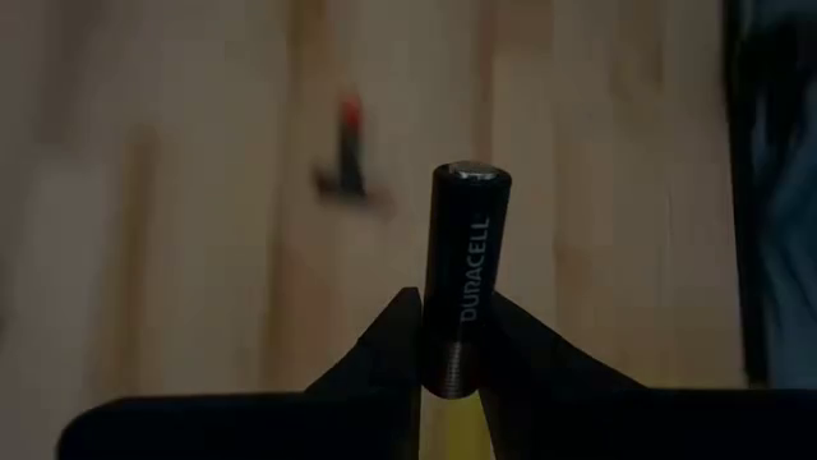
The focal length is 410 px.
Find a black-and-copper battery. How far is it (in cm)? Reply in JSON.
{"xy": [472, 184], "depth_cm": 7.3}
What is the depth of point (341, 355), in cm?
24.6
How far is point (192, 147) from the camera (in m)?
0.247
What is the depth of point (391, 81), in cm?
27.6
